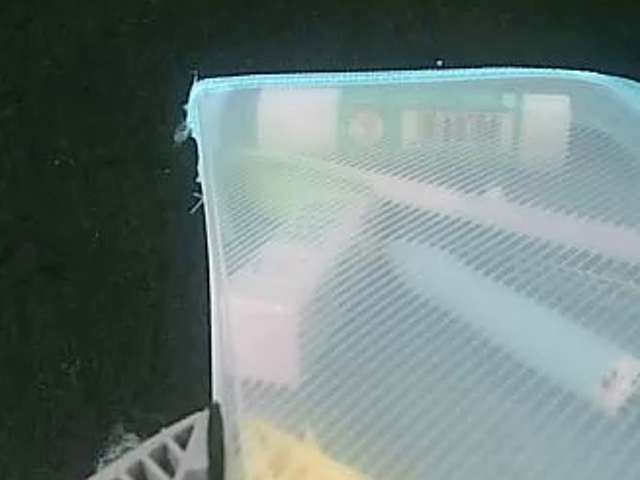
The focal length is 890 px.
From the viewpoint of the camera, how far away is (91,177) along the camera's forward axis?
0.277 m

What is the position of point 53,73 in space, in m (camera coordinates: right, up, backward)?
(-0.084, 0.052, -0.287)

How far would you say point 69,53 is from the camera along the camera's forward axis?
289mm

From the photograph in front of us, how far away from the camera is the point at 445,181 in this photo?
266mm

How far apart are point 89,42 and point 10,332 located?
9.6 cm

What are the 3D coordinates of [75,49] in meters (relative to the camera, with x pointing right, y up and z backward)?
(-0.078, 0.060, -0.290)

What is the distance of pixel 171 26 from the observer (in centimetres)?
29.7

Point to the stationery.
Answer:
(523, 326)

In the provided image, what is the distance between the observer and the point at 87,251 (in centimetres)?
27.2

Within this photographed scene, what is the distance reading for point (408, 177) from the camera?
0.267 metres

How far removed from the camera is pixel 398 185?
0.870 feet

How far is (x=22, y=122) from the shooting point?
0.282m

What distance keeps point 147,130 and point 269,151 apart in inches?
1.57

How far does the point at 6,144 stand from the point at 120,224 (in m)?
0.044
